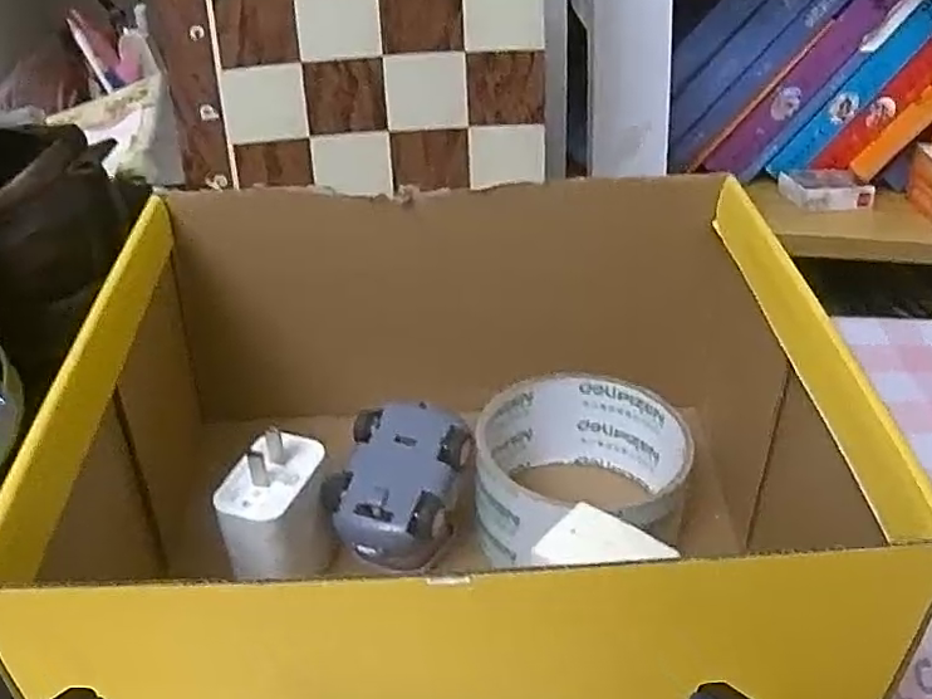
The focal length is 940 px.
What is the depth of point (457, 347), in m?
0.406
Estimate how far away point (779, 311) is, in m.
0.300
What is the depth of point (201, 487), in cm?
39.9
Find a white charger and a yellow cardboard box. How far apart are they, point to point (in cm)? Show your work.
White charger: pixel (268, 500), depth ≈ 31.7 cm
Yellow cardboard box: pixel (461, 682), depth ≈ 21.9 cm
Gap in the image plane ≈ 7.2 cm
Depth gap = 31.7 − 21.9 = 9.8 cm
Total distance = √(gap in the image plane² + depth gap²) = √(7.2² + 9.8²) = 12.2 cm
